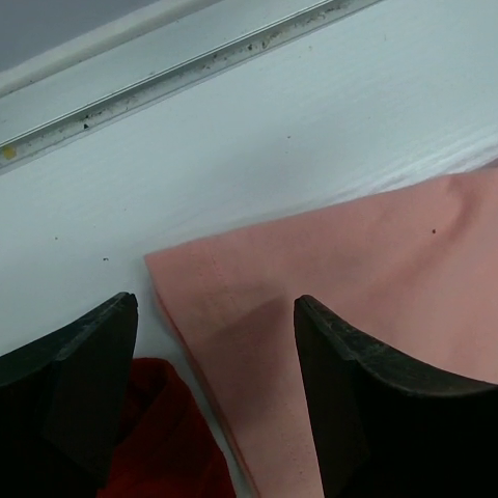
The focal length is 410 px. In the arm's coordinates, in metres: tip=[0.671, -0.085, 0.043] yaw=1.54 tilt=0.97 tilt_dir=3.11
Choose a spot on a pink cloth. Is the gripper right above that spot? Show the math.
Pink cloth: pixel (441, 267)
Where the gripper would land: (215, 298)
Gap right in the image ≈ 0.090 m
Gap up in the image ≈ 0.012 m
Image right, in the arm's axes = (cos(yaw), sin(yaw)) = (cos(1.54), sin(1.54)) = (0.031, 1.000)
Image up, in the arm's axes = (-sin(yaw), cos(yaw)) = (-1.000, 0.031)
Move = gap right · image right + gap up · image up = 0.090 · (0.031, 1.000) + 0.012 · (-1.000, 0.031) = (-0.009, 0.090) m
New position = tip + move = (0.671, -0.085) + (-0.009, 0.090) = (0.662, 0.005) m
Length of the move = √((-0.009)² + 0.090²) = 0.090 m
Lined up (within 0.02 m)? 0.090 ≥ 0.02, so no
